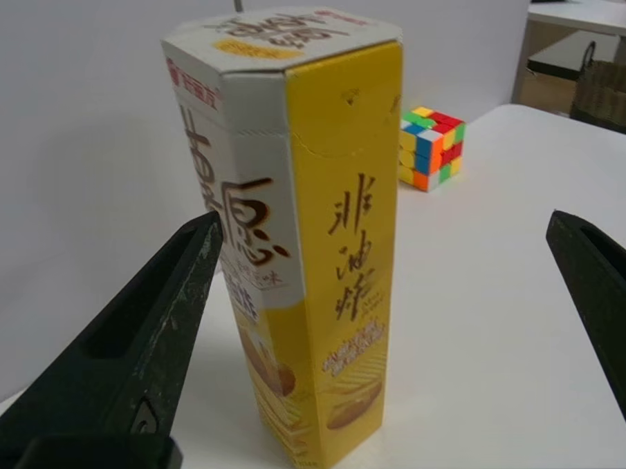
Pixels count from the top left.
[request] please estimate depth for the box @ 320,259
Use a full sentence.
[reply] The z-distance from the camera to the box @ 320,259 is 14.4 centimeters.
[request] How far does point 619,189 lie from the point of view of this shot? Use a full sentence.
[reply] In this image, the depth of point 619,189 is roughly 43.2 centimeters.
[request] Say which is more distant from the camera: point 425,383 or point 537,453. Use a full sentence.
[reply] Of the pair point 425,383 and point 537,453, the one farther out is point 425,383.
